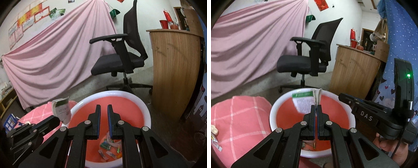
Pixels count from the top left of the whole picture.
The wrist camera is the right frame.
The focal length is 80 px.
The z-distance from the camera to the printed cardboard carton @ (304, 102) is 5.7 in.
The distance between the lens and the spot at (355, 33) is 87.4 in.
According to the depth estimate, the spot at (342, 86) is 28.4 in from the camera.
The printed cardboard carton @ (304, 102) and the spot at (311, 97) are 0.7 in apart.
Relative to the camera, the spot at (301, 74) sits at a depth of 54.5 in.
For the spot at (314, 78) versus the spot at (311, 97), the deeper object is the spot at (314, 78).
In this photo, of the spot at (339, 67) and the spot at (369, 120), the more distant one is the spot at (339, 67).
